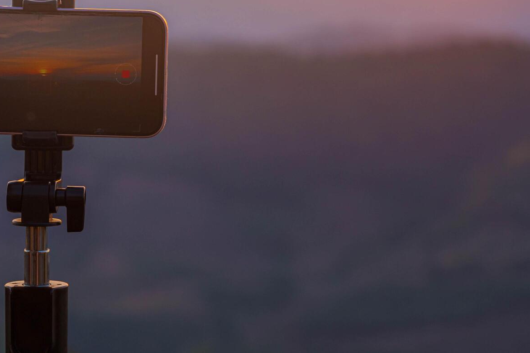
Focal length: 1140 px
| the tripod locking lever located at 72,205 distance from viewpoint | 679 mm |
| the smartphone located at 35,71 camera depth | 666 mm |
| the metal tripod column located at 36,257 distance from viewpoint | 692 mm |
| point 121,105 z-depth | 671 mm |
